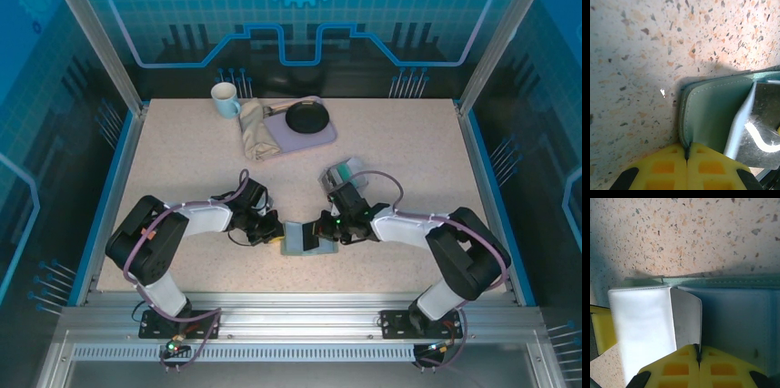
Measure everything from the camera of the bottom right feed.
Question: Distance from camera to the credit card at (687, 318) minus distance to the spot at (722, 266): what is it? Tell me briefly.
Answer: The front-to-back separation from the spot at (722, 266) back to the credit card at (687, 318) is 2.0cm.

Question: Distance from camera to the spot at (598, 307) minus distance to the spot at (756, 318): what is it? Tell me briefly.
Answer: The front-to-back separation from the spot at (756, 318) back to the spot at (598, 307) is 8.5cm.

Question: Distance from camera to the spot at (593, 232) minus distance to the spot at (653, 285): what is it? Tell me briefly.
Answer: The front-to-back separation from the spot at (653, 285) back to the spot at (593, 232) is 4.9cm.

